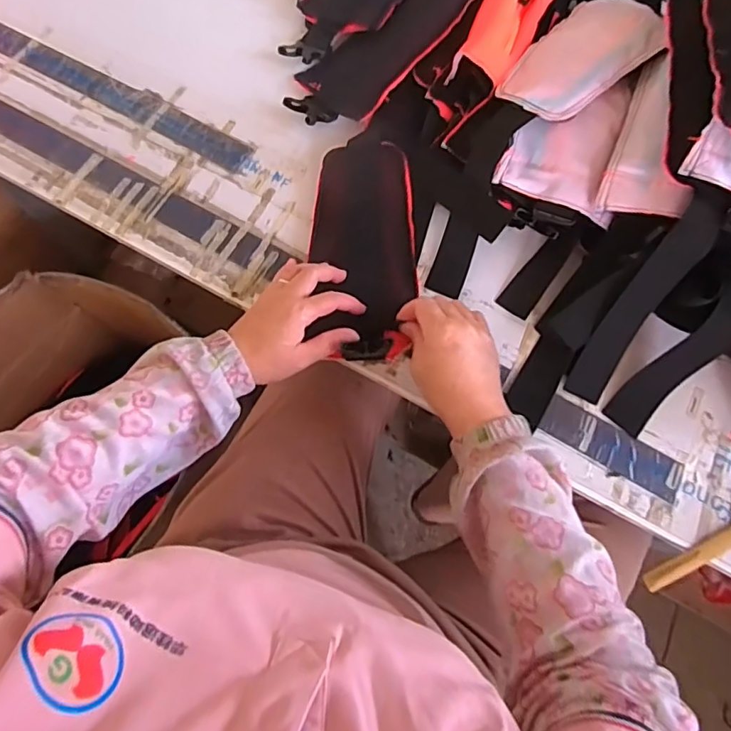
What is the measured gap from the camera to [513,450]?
43.6 cm

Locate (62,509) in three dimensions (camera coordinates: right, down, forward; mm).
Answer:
(-211, 95, 400)

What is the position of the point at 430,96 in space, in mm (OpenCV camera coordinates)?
(74, -308, 572)

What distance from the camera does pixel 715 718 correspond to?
1261 millimetres

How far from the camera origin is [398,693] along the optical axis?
0.299 m

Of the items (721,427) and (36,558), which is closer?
(36,558)

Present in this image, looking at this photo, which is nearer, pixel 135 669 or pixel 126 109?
pixel 135 669

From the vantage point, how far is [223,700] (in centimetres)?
26.8

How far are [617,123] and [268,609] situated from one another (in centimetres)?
53.9

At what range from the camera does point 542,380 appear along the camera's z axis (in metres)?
0.547

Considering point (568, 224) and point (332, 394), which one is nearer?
point (568, 224)

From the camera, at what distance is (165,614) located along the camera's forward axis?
12.20 inches

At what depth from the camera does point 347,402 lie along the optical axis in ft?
2.005

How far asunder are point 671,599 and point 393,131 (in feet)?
3.669

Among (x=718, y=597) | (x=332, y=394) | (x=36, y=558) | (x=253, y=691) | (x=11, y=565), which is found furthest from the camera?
(x=718, y=597)

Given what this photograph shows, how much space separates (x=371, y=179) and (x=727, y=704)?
131.3 centimetres

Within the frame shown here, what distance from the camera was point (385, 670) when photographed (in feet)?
1.020

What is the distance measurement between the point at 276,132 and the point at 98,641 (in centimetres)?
52.4

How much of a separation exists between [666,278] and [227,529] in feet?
1.589

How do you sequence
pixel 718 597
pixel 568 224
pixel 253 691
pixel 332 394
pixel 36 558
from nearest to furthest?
pixel 253 691 < pixel 36 558 < pixel 568 224 < pixel 332 394 < pixel 718 597

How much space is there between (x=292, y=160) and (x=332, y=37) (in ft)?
0.606

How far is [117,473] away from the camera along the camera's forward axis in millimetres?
431

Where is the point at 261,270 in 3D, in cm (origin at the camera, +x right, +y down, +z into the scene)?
(-11.1, -10.6, 57.0)
